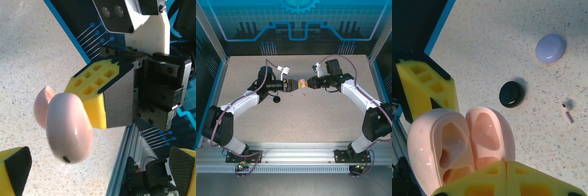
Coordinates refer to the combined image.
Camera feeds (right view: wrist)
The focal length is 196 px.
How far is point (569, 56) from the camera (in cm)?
30.9
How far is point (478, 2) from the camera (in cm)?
52.4
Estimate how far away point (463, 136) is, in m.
0.09
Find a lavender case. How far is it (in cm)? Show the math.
Pixel: (551, 47)
Opposite edges: (539, 59), (561, 37)
Span in pixels = √((561 − 539)² + (59 − 37)²) = 31 px
True span ≈ 4.9 cm
Distance = focal length × true span / span in pixels = 196 × 4.9 / 31 = 31.0 cm
